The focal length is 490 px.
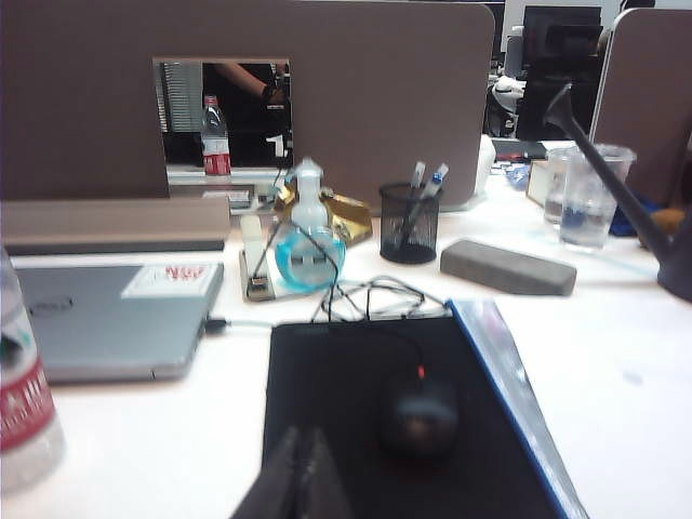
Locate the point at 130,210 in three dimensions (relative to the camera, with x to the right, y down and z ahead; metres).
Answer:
(-0.349, -0.075, 0.776)

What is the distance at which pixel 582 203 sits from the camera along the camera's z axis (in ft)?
2.465

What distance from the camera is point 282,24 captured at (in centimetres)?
74.0

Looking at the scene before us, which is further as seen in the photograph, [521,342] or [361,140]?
[361,140]

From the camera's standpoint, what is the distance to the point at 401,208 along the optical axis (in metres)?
0.687

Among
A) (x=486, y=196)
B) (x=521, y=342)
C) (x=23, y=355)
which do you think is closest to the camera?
(x=23, y=355)

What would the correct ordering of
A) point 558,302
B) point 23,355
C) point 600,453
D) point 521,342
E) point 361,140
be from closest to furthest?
point 23,355, point 600,453, point 521,342, point 558,302, point 361,140

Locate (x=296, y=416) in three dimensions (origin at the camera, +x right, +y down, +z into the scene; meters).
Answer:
(-0.045, 0.130, 0.403)

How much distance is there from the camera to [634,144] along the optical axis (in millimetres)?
890

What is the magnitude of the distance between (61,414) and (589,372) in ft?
1.513

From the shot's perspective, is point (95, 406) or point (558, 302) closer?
point (95, 406)

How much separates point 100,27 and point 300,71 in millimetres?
290

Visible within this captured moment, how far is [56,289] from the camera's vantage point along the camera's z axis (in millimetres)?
566

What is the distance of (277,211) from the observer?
0.880 m

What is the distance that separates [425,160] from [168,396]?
1.988 feet

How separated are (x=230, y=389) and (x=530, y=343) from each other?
11.58 inches

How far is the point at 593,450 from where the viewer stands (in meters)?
0.366

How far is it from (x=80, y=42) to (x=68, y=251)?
303 mm

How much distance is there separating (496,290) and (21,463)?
516mm

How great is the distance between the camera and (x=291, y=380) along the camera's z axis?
44.8 centimetres

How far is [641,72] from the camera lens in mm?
850

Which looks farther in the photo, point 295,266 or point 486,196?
point 486,196

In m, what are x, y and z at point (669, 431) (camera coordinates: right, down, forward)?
(0.250, 0.137, 0.388)
